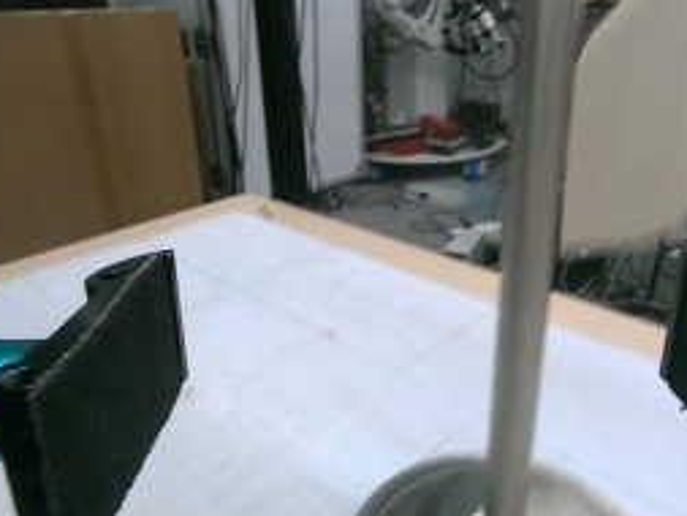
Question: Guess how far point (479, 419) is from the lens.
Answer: 14.4 inches

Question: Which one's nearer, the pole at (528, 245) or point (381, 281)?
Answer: the pole at (528, 245)

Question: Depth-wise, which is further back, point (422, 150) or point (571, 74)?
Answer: point (422, 150)

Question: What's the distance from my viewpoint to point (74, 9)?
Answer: 73.6 inches

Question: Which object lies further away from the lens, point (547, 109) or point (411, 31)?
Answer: point (411, 31)

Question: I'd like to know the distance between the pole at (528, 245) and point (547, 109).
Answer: 1.8 inches

